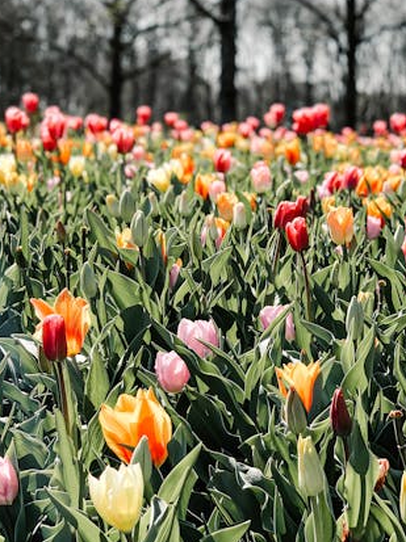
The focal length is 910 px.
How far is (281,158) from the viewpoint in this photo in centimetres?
548

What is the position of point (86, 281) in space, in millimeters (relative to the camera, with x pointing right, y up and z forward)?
(-273, -24, 2130)

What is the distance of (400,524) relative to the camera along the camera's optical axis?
133cm

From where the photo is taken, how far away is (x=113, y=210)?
119 inches

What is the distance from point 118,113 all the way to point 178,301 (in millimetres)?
17517

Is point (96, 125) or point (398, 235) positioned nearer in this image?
point (398, 235)

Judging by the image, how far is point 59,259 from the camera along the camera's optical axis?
2602 mm

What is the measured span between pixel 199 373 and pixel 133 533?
511 mm

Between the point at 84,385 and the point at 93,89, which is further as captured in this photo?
the point at 93,89

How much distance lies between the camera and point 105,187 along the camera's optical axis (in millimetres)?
3882

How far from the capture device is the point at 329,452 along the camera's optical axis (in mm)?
1680

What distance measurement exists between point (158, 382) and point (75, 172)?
8.78ft

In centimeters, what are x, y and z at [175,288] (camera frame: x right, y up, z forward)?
(-7, -4, 241)

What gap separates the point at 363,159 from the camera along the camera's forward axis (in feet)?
19.6

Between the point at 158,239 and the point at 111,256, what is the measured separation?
0.47 feet

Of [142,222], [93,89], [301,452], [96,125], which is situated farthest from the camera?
[93,89]

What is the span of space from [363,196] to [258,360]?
175 cm

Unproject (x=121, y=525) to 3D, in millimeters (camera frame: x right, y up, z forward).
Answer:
(-101, -315, 1134)

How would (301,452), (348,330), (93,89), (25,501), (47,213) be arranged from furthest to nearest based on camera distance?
(93,89) > (47,213) > (348,330) > (25,501) > (301,452)

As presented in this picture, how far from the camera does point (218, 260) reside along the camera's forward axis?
2393 mm

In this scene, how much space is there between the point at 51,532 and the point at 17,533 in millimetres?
71

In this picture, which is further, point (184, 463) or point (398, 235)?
point (398, 235)

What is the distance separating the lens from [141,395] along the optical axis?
136 centimetres
